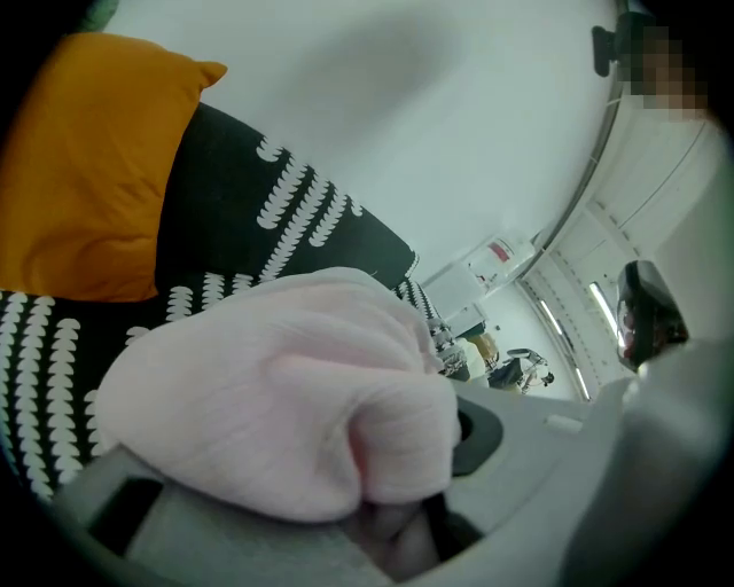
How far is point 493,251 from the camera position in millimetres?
1036

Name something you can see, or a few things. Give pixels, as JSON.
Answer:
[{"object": "orange cushion", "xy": [79, 171]}]

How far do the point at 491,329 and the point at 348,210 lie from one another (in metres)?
6.282

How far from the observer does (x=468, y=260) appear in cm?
118.4

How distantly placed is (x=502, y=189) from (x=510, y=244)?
434 mm

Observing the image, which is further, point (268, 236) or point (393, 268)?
point (393, 268)

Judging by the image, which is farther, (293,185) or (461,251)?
(461,251)

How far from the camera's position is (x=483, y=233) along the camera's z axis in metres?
1.029

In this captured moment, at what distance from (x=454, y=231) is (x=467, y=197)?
0.704ft

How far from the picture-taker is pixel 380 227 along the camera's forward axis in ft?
1.905

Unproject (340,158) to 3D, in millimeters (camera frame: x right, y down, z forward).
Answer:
(-65, -323, 362)

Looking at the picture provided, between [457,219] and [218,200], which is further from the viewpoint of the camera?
[457,219]

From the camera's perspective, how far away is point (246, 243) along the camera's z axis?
333 millimetres

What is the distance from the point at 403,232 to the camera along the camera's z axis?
2.300ft

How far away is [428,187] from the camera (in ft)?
1.795

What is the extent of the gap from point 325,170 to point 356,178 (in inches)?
3.57

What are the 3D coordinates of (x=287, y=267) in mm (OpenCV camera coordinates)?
(-215, -62, 443)

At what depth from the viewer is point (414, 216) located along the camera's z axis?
648 millimetres
